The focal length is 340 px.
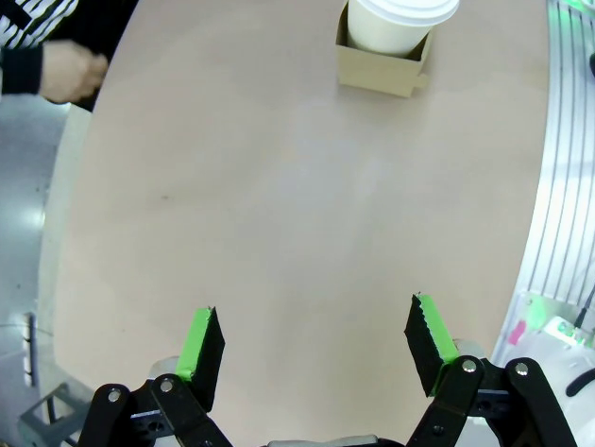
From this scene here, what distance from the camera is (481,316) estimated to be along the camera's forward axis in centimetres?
34.4

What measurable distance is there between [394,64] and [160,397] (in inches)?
12.50

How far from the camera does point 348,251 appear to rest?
14.57 inches

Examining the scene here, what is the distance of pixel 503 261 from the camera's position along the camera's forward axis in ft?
1.119

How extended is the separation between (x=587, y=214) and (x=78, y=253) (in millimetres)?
827

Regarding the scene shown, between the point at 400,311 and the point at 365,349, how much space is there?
2.30 inches

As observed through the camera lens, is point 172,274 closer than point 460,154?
No

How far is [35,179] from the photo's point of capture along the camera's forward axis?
1.542 meters

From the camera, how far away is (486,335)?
13.47 inches

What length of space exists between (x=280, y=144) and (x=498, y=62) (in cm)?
29.3

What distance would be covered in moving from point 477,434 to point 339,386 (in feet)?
1.366

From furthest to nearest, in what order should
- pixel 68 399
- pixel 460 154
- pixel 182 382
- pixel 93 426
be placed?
pixel 68 399 > pixel 460 154 > pixel 182 382 > pixel 93 426

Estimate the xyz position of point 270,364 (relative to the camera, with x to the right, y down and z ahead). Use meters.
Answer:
(-0.032, 0.167, 0.383)

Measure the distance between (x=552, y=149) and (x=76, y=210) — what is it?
0.767 m

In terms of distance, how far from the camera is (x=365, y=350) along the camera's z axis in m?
0.365

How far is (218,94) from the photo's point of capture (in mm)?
399

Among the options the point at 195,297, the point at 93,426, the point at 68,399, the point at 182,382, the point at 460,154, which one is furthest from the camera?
the point at 68,399

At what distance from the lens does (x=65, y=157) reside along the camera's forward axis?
1.496 m

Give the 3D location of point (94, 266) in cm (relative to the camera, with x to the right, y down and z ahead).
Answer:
(-28.8, 6.0, 42.7)

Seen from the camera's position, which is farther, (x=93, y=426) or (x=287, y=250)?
(x=287, y=250)

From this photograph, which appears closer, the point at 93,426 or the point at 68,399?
the point at 93,426

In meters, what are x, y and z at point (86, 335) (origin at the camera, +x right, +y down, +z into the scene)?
(-0.319, 0.167, 0.430)

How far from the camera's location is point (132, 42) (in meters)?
0.425
